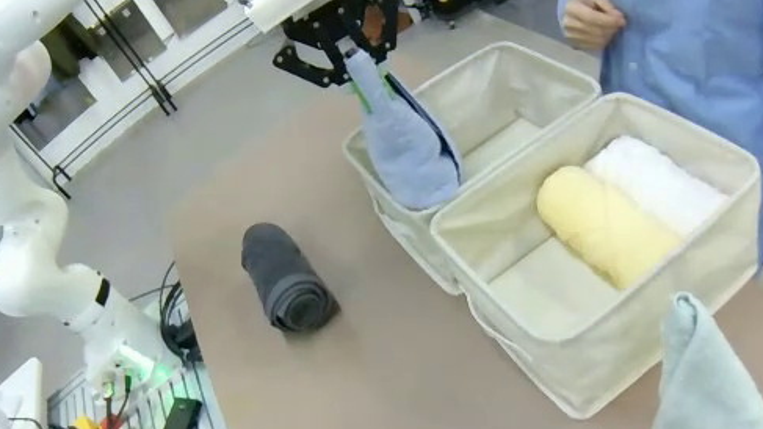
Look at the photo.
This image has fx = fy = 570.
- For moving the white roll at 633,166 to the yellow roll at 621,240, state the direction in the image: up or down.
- down
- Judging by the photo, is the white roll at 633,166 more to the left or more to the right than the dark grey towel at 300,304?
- right
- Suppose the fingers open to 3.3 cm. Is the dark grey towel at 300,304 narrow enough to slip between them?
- no
